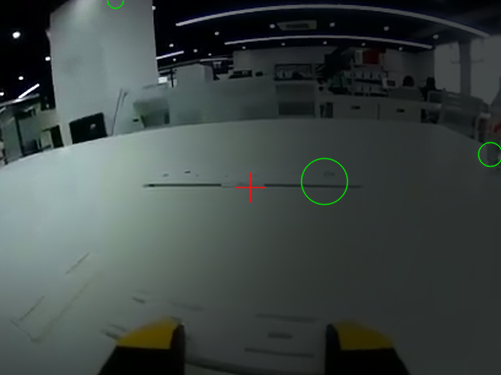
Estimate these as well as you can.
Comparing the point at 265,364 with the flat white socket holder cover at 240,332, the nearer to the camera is the point at 265,364.
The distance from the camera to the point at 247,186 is thirty-two centimetres.
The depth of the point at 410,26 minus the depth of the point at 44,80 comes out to ninety-seven centimetres.
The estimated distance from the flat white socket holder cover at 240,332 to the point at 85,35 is three hundred eighteen centimetres.
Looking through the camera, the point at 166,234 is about twenty-three centimetres away.
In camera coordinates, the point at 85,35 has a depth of two hundred five centimetres.
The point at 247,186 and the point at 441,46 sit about six hundred ninety-four centimetres from each other.
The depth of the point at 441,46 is four hundred twenty-five centimetres.
